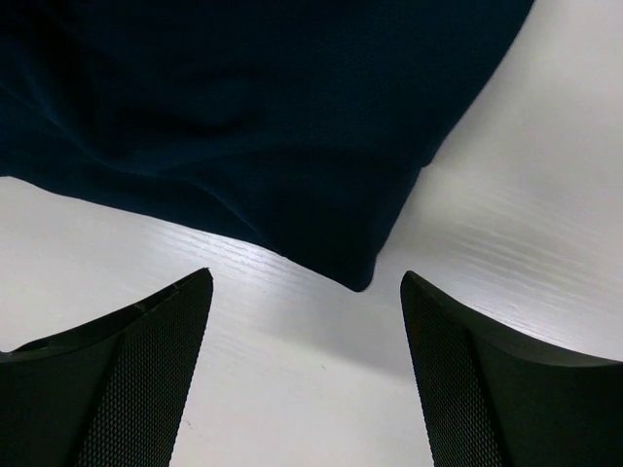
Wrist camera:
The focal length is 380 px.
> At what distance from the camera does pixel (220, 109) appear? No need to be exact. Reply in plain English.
In camera coordinates, pixel (220, 109) has a depth of 173 mm.
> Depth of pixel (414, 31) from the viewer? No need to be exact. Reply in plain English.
Pixel (414, 31) is at a depth of 150 mm.
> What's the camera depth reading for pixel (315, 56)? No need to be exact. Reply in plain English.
Pixel (315, 56) lies at roughly 160 mm from the camera.
